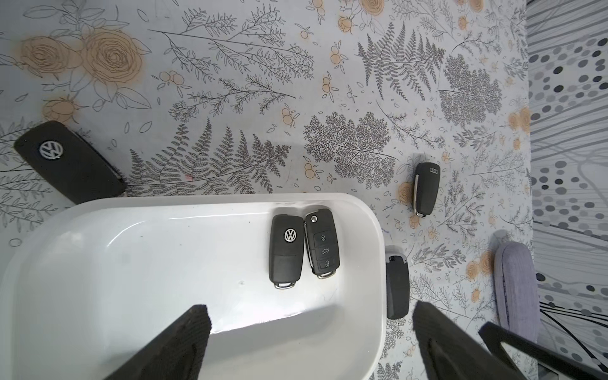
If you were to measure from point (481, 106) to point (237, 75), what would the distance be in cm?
38.8

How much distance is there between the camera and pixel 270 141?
22.6 centimetres

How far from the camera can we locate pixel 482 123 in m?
0.357

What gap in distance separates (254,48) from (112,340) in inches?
10.97

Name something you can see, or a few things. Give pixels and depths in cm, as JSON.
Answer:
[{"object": "VW-badged key", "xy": [287, 251], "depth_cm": 20.9}, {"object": "button-side key", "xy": [321, 245], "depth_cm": 22.3}]

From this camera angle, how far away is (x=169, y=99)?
19.3cm

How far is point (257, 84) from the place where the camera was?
222mm

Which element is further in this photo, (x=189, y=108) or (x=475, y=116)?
(x=475, y=116)

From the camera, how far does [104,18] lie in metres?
0.177

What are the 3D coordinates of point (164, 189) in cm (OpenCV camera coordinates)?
(-12.8, -0.2, 19.1)

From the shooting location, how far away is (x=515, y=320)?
340 mm

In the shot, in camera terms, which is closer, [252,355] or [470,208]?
[252,355]

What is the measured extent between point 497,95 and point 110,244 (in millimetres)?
568

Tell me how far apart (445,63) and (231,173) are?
1.145 ft

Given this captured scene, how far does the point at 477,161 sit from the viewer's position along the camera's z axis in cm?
35.1

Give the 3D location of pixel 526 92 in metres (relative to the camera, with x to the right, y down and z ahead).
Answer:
(0.416, -0.176, 0.406)

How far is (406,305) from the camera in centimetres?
26.9

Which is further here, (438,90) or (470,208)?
(470,208)
